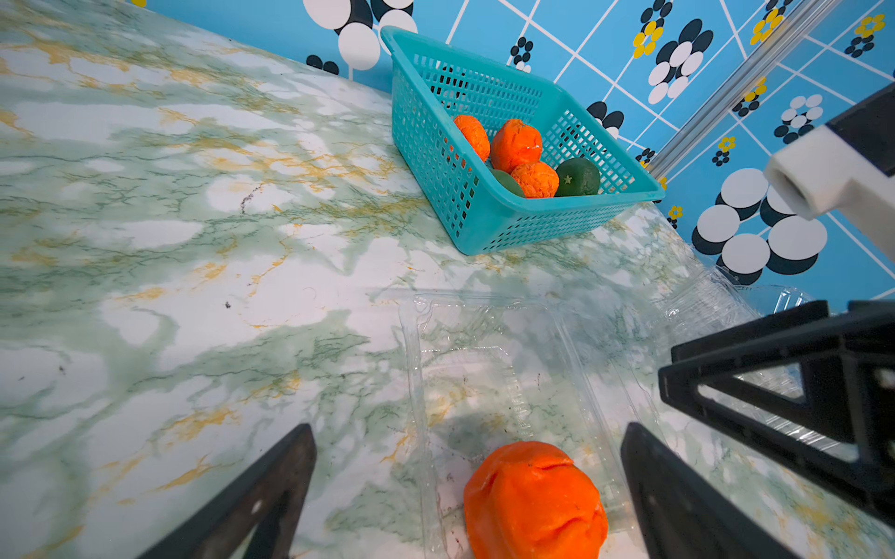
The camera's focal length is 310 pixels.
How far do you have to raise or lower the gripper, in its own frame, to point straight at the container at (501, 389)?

11.4 centimeters down

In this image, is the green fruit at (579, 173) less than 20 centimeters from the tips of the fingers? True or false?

false

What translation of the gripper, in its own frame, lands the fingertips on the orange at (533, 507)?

3.4 centimeters right, 8.1 centimeters down, 2.4 centimeters forward

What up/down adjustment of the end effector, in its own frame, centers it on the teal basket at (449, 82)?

10.0 centimeters up

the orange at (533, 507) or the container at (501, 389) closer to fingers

the orange

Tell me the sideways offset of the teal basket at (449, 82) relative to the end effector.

1.8 centimeters left

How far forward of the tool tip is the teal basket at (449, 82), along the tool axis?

40.3 centimeters

